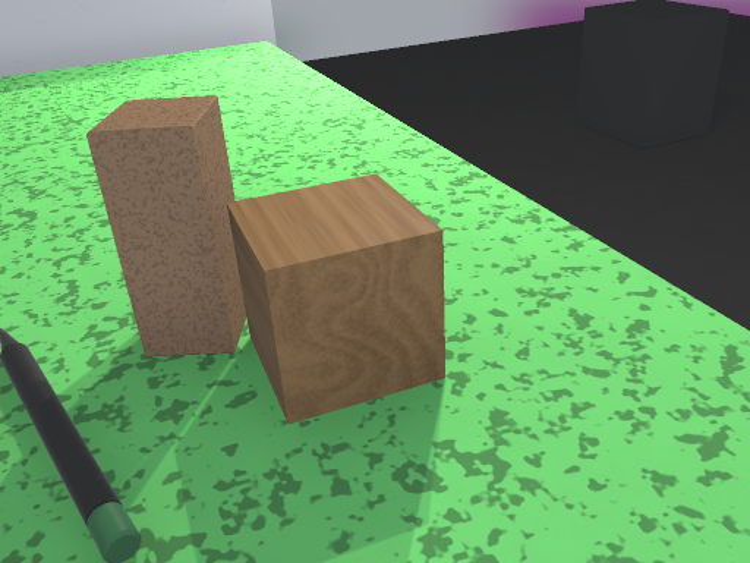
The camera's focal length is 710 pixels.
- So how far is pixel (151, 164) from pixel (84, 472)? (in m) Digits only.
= 0.104
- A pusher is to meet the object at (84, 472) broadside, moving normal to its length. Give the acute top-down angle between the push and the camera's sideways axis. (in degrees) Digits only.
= 35
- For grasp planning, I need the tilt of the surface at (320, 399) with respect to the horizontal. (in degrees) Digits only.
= 90
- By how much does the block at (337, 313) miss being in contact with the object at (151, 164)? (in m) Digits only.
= 0.004
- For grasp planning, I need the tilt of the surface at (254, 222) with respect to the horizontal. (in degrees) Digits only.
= 0
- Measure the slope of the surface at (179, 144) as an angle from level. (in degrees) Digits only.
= 90
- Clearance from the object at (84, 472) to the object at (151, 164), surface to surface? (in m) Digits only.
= 0.036
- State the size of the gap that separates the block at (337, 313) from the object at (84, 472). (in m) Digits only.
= 0.059
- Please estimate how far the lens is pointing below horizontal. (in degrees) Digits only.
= 29
